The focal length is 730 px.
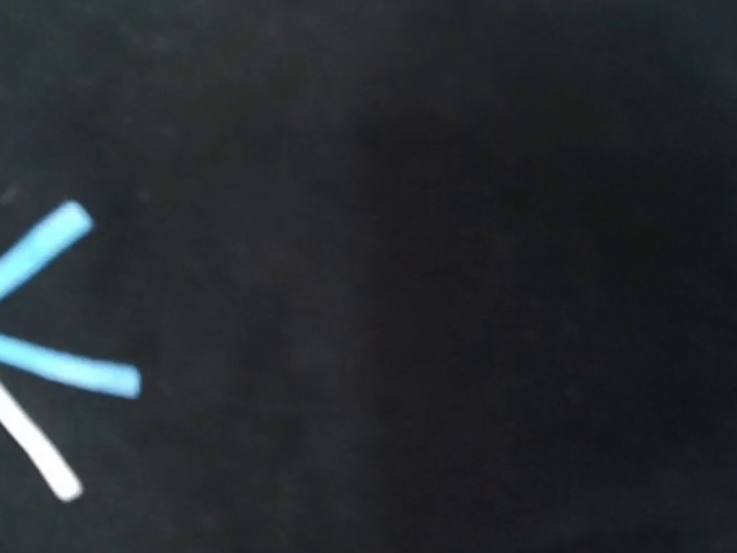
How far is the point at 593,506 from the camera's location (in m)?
0.08

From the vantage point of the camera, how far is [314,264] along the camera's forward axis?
0.08 m

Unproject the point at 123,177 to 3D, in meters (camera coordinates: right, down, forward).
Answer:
(-0.026, -0.011, 0.076)

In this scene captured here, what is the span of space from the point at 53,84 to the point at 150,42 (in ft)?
0.04

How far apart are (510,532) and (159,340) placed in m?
0.05

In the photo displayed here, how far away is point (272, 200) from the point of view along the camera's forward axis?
2.99 inches

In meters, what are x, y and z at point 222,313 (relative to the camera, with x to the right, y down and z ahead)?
(-0.016, 0.004, 0.079)

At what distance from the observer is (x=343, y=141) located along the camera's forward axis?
0.243 feet

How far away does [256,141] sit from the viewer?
0.244ft

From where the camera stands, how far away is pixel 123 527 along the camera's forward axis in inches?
3.44

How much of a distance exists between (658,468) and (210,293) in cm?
5.5

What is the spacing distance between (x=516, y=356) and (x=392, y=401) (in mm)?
15

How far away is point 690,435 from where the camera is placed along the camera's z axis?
81mm

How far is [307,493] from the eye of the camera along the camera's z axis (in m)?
0.09

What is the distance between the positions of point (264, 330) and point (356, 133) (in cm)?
2.4

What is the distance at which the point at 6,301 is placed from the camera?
0.262 ft

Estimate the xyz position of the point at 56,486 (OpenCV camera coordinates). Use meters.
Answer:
(-0.039, 0.027, 0.086)

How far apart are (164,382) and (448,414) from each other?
0.106ft
